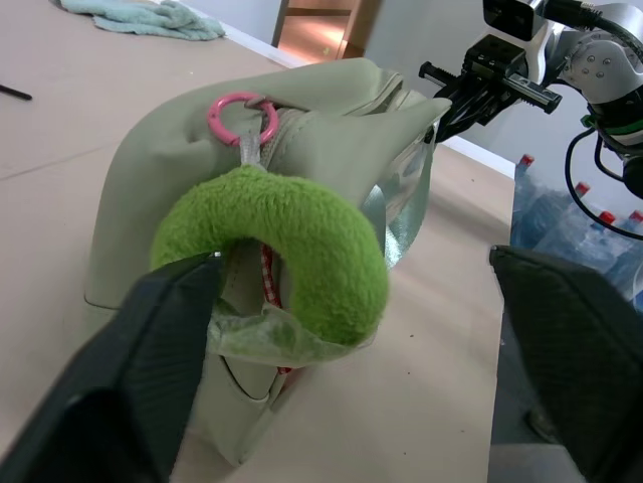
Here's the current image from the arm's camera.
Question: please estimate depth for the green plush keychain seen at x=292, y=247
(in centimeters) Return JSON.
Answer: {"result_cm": 8.9}

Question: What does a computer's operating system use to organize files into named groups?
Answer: Folders, also called directories

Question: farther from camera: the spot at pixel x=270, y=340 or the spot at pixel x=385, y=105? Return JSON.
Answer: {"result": "spot at pixel x=385, y=105"}

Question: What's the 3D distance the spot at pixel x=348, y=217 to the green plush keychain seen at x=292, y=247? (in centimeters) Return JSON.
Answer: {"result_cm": 1.4}

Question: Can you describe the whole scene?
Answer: A pale green bag with a fuzzy green charm hanging from a pink ring sits on a light tabletop. Dark gripper fingers reach in from the near edge, while another robot arm holds the bag at the upper right. A bluish cloth lies at the back of the table, and bottles with red caps stand beyond it on the right.

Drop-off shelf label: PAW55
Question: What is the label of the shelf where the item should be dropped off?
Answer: PAW55

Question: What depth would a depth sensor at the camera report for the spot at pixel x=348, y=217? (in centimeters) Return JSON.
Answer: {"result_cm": 8.8}

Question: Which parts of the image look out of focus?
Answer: The dark gripper fingers in the foreground

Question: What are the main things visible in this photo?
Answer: A bag, a fuzzy charm, robot grippers, a table, a cloth and bottles

